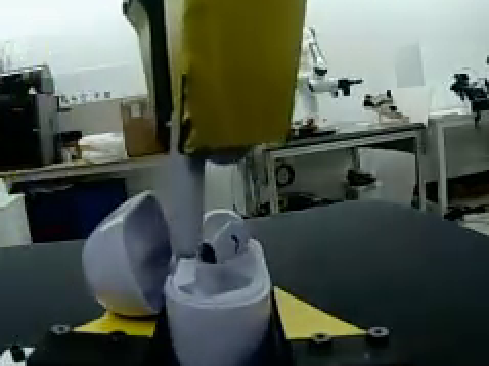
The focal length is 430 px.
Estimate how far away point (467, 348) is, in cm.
23.9
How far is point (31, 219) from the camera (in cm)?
255.6
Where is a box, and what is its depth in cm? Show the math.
Pixel: (136, 111)
Edge pixels: (136, 99), (145, 154)
Size in pixels = √((145 − 136)² + (154 − 99)²) = 56 px
Real size ≈ 31.9 cm
Depth = focal length × real size ÷ size in pixels = 430 × 31.9 ÷ 56 = 244.9 cm
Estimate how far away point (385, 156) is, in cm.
314.4
